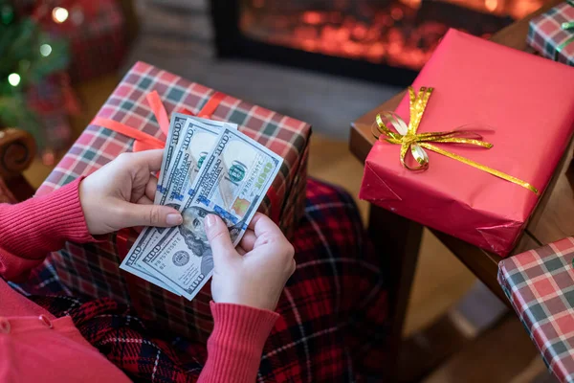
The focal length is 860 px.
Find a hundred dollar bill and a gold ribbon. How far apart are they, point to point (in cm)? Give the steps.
Hundred dollar bill: at (217, 196), depth ≈ 80.9 cm
Gold ribbon: at (425, 140), depth ≈ 82.0 cm
Difference across the image ≈ 20.4 cm
Depth difference = 82.0 - 80.9 = 1.1 cm
Distance = sqrt(difference across the image^2 + depth difference^2) = sqrt(20.4^2 + 1.1^2) = 20.4 cm
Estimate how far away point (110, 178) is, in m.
0.802
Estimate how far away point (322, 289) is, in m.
0.938
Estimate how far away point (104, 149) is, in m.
0.873
